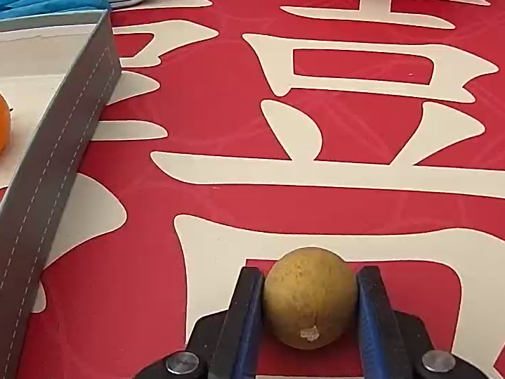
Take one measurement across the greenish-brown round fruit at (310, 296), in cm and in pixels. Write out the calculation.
Real span: about 2.7 cm
Edges: (310, 247), (310, 349)
Span in the image = 349 - 247 = 102 px
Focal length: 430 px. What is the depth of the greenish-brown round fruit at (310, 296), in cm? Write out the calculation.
Depth = focal length * real span / span in the image = 430 * 2.7 / 102 = 11.4 cm
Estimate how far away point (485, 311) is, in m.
0.125
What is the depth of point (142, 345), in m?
0.115
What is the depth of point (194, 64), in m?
0.200
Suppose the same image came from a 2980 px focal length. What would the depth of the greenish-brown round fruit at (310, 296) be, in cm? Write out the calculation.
Depth = focal length * real span / span in the image = 2980 * 2.7 / 102 = 78.9 cm
